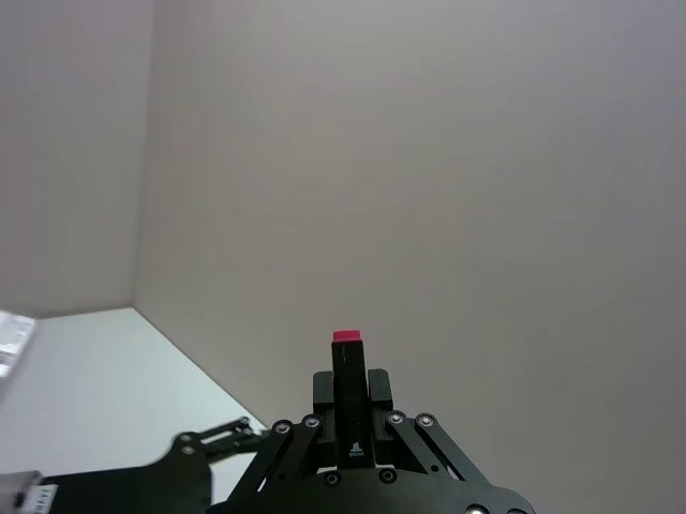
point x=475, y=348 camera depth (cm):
37.8
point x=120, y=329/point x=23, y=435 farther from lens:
point x=120, y=329
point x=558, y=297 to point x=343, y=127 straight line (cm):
27.9
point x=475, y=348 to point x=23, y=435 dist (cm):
53.3
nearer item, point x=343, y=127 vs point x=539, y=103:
point x=539, y=103
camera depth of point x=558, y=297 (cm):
32.8
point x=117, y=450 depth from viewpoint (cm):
50.1
